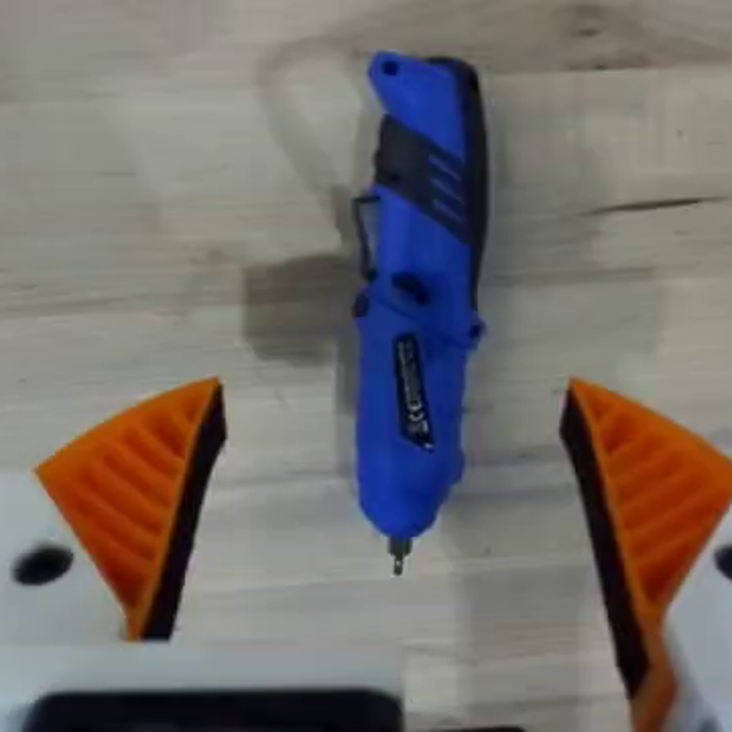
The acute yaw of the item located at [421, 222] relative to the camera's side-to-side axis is 89°.
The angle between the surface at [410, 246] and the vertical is 73°.
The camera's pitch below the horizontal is 73°.
